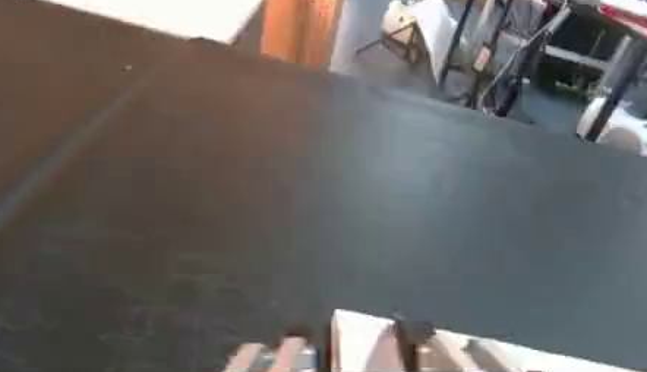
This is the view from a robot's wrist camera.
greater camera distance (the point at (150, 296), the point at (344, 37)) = the point at (344, 37)
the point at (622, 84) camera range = 2.231 metres
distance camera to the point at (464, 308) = 0.271 metres
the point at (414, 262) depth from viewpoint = 0.296 metres
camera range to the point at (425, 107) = 0.506 metres
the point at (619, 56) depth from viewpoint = 3.519 metres
